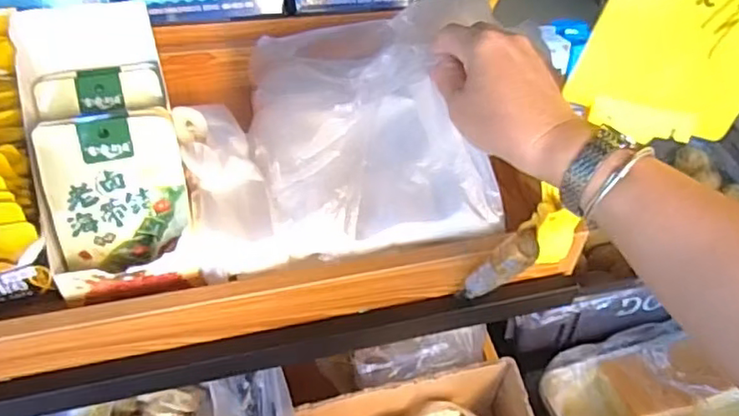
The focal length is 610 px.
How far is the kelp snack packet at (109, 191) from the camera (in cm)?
46.1
